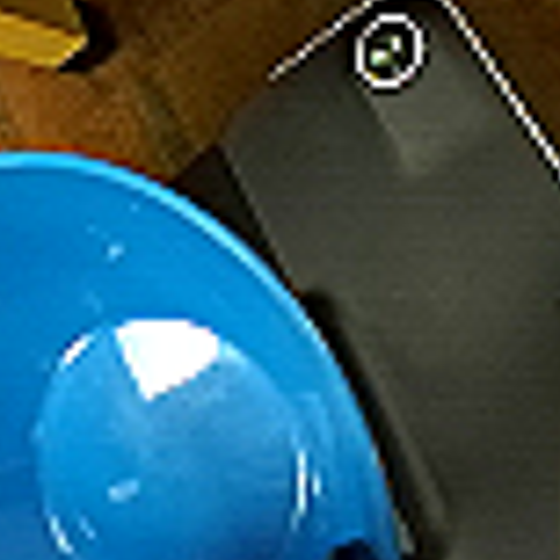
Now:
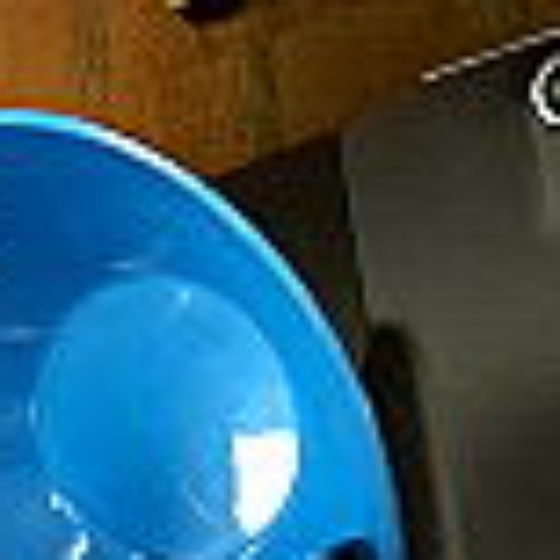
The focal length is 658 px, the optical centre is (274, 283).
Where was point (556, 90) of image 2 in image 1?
[373, 59]
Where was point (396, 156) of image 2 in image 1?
[272, 150]
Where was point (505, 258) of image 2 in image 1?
[381, 207]
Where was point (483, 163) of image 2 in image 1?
[341, 134]
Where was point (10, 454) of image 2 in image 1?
[19, 489]
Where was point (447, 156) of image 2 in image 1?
[311, 137]
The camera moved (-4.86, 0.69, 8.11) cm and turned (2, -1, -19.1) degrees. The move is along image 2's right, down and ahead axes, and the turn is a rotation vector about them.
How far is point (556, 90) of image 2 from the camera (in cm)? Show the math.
Same point in image 1: (373, 59)
Lens distortion: small
Corrected for the turn = (373, 59) rotated by (-2, 1, 19.1) degrees = (447, 129)
Shift in x = 447 - 556 = -109 px
Pixels from centre = 447 - 274 = 173 px
Depth = (focal length × move right - pixels from centre × move ahead) / shift = (658 × (-4.86) - 173 × 8.11) / (-109) = (-3197.88 - 1403.03) / (-109) = -4600.91 / (-109) = 42.2 cm
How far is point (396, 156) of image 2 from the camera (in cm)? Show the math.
Same point in image 1: (272, 150)
Lens distortion: small
Corrected for the turn = (272, 150) rotated by (-2, 1, 19.1) degrees = (323, 182)
Shift in x = 323 - 396 = -73 px
Pixels from centre = 323 - 274 = 49 px
Depth = (focal length × move right - pixels from centre × move ahead) / shift = (658 × (-4.86) - 49 × 8.11) / (-73) = (-3197.88 - 397.39) / (-73) = -3595.27 / (-73) = 49.3 cm
